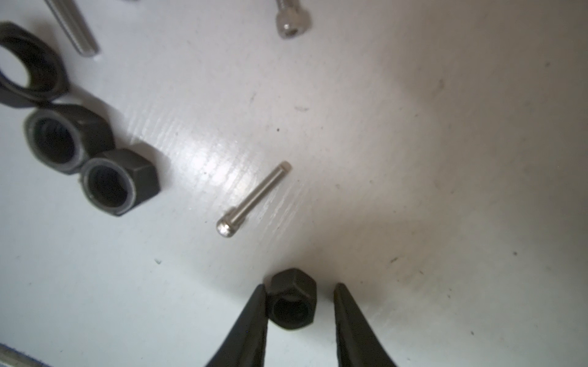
Query: Is the gap between the fingertips and the thin screw at (88,47) smaller than 18 cm? Format: JSON
Result: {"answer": true}
Query: Estimate the left/right move needed to align the gripper with the silver bolt at (227,224). Give it in centimetres. Format: JSON Positive means right.
Result: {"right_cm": -2.8}
Query: Am I supposed to move up or down in my camera frame to point at the black nut at (292,286)? Format: JSON
Result: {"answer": "up"}
Query: Could you tell me how far to the left or right the black nut at (292,286) is from the fingers in centimetres? Format: JSON Positive means right.
Result: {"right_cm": -0.2}
